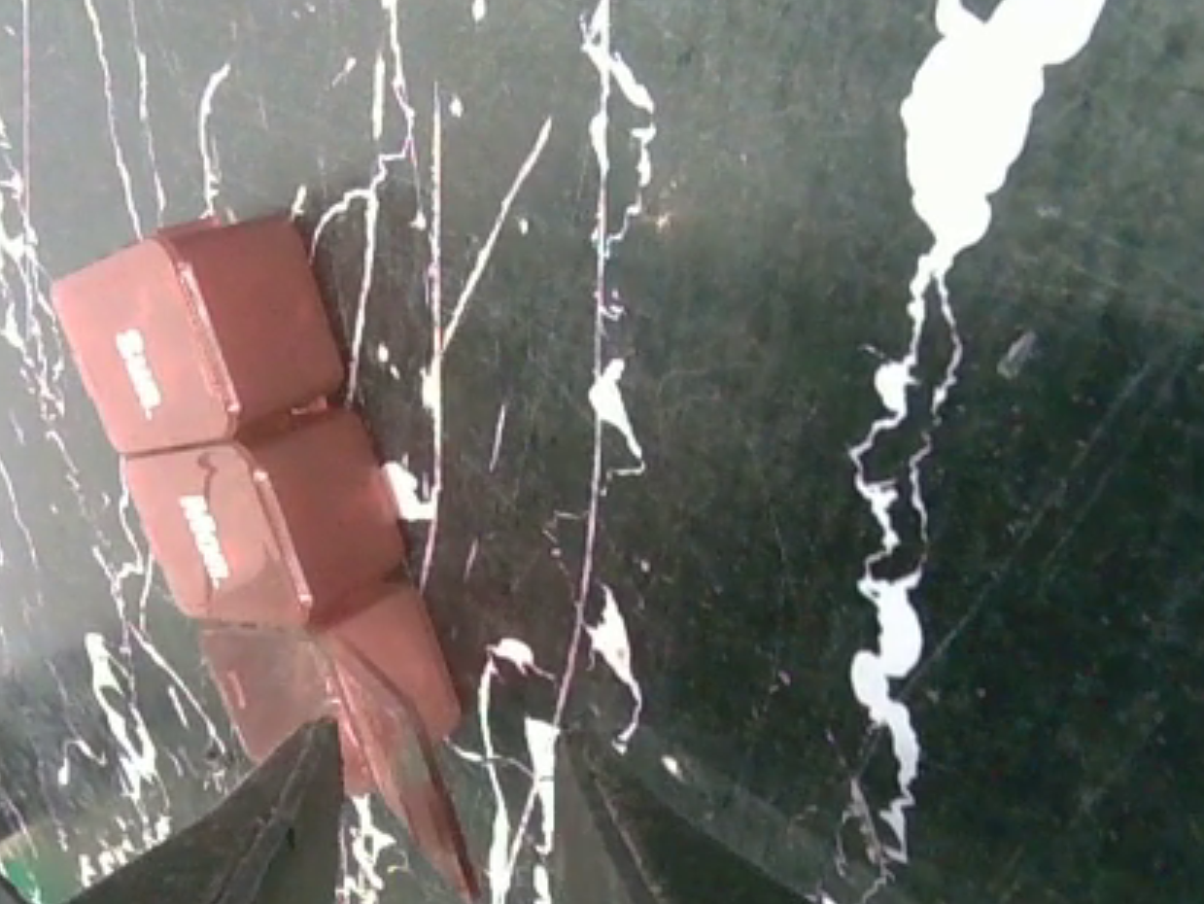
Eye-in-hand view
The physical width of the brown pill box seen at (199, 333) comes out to three centimetres.
